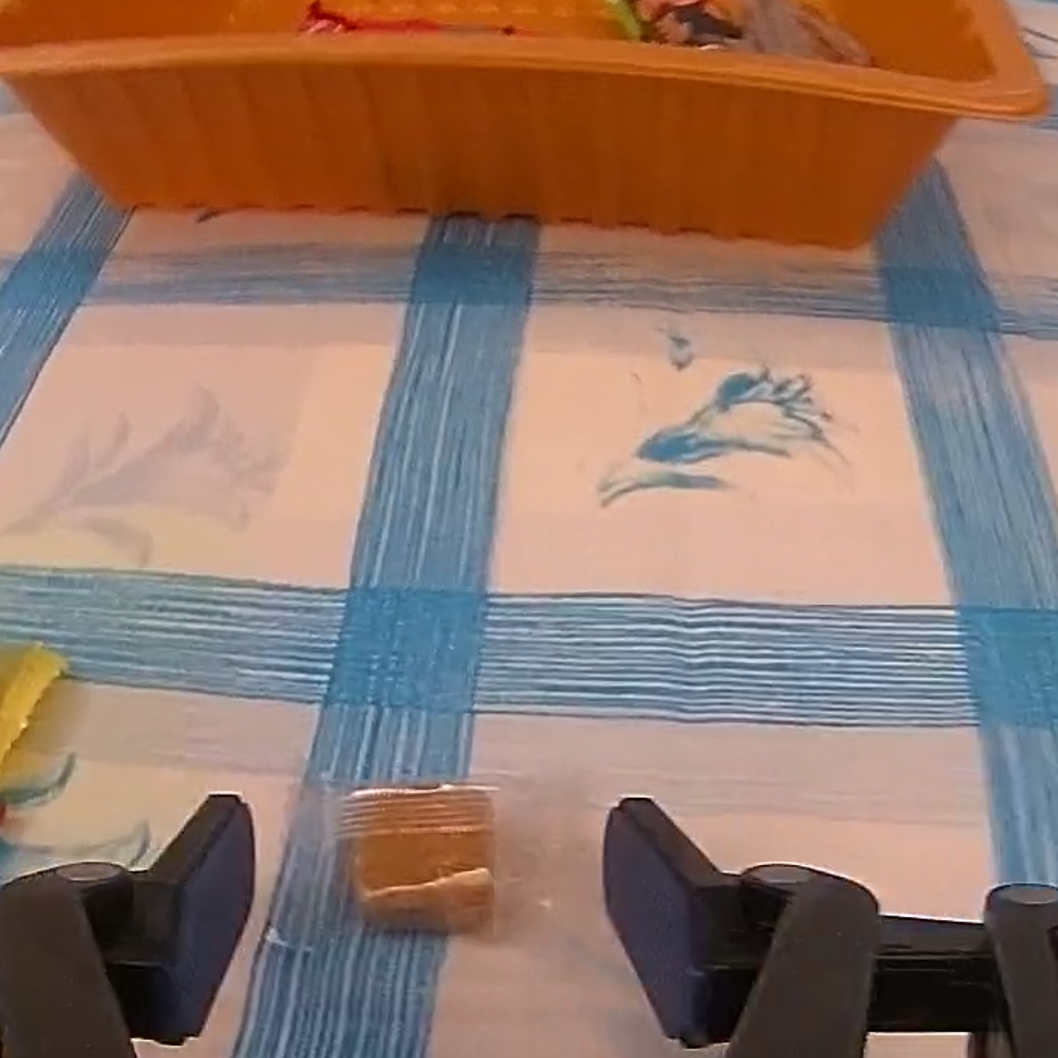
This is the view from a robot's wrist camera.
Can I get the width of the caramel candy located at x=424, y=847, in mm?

The caramel candy located at x=424, y=847: about 22 millimetres.

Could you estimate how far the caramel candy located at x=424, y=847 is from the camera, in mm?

It's roughly 170 millimetres from the lens.

